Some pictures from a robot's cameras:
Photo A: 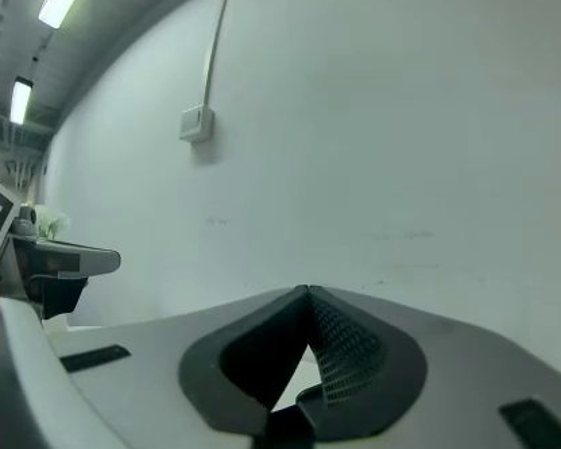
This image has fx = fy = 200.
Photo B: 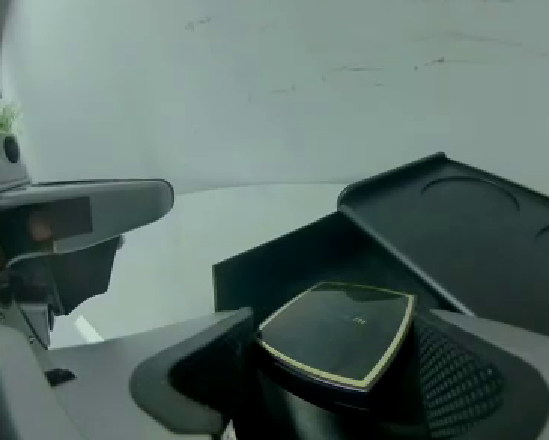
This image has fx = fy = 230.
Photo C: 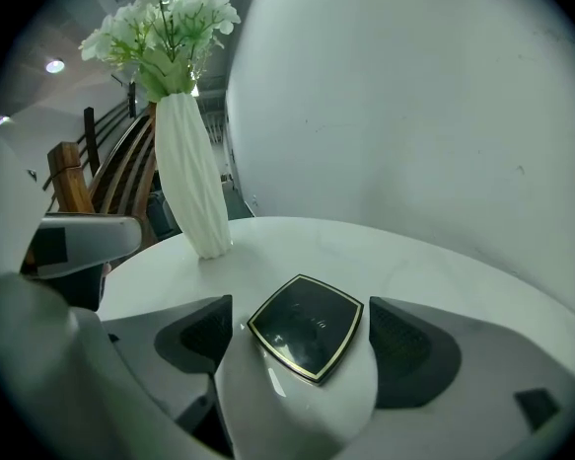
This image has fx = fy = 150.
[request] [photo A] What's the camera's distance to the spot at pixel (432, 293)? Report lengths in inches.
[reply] 12.3 in
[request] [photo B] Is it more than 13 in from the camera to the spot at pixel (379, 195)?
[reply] no
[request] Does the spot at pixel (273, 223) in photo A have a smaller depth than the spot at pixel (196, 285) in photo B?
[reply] no
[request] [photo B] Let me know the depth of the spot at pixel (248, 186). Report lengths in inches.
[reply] 18.4 in
